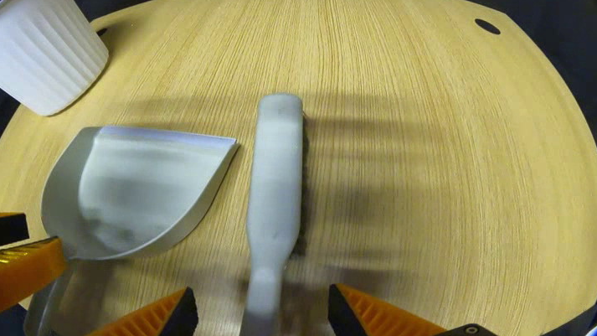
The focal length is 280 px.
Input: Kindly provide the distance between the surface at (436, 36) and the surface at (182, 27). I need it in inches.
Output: Approximately 14.9 in
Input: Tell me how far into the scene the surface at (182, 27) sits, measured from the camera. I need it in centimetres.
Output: Approximately 33.3 cm
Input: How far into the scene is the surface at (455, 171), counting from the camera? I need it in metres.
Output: Approximately 0.217 m
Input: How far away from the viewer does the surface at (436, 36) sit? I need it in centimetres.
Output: Approximately 30.3 cm
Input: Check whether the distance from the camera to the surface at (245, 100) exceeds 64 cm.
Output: No
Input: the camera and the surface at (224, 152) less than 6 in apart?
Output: No
